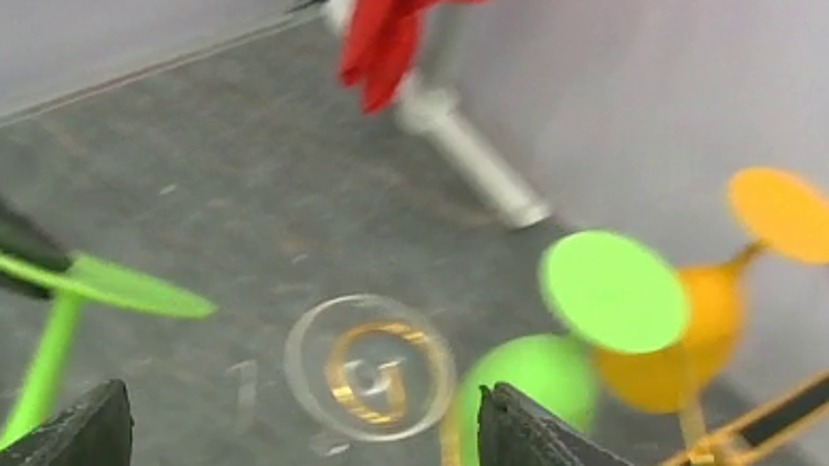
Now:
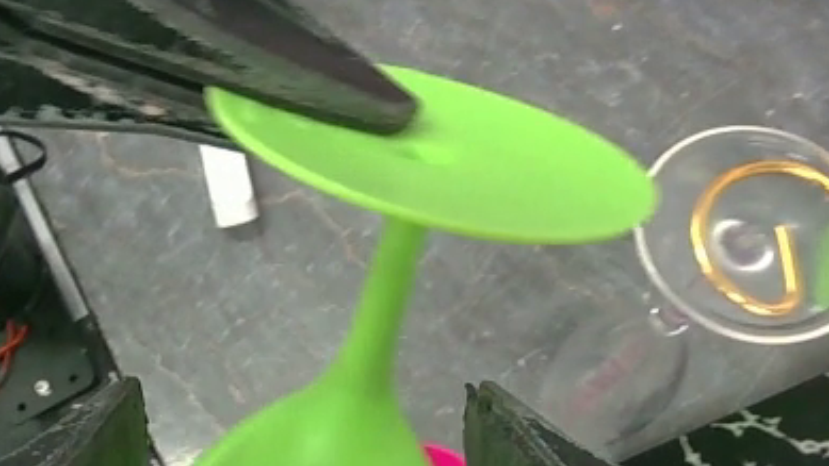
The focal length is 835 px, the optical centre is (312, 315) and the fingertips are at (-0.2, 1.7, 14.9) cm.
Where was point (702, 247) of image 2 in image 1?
[337, 379]
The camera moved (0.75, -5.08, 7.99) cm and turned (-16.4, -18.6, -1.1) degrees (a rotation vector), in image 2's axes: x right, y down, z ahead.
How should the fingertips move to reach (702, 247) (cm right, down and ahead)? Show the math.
Match in image 1: (337, 379)
Lens distortion: small
Without the rotation = (337, 379) rotated by (16.4, 18.6, 1.1) degrees = (628, 135)
Disparity in y = 135 − 247 = -112 px
Pixels from centre = 135 − 315 = -180 px
Depth = (focal length × move down − pixels from centre × move ahead) / disparity = (835 × (-5.08) − (-180) × 7.99) / (-112) = (-4241.8 − (-1438.2)) / (-112) = -2803.6 / (-112) = 25.0 cm
Right of the camera = (x − centre x) × depth / focal length = (702 − 312) × 25.0 / 835 = 11.7 cm
Down from the camera = (y − centre y) × depth / focal length = (247 − 315) × 25.0 / 835 = -2.0 cm
Offset = (right, down, depth) − fingertips = (11.7, -2.0, 25.0) − (-0.2, 1.7, 14.9) = (11.9, -3.7, 10.1) cm
If I closed now, would that point be between the fingertips? no
